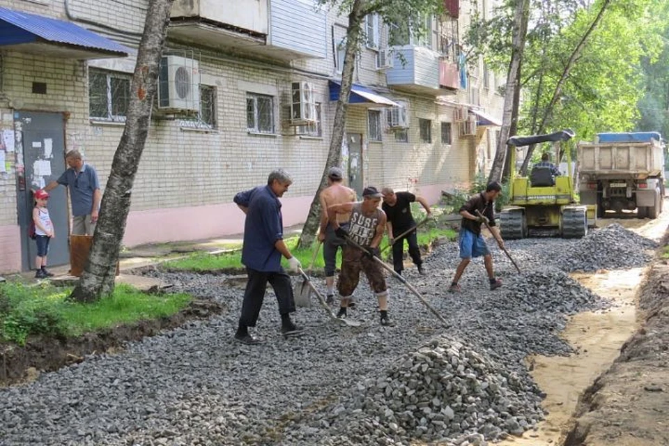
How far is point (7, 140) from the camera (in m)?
12.039
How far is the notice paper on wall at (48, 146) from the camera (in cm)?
1284.4
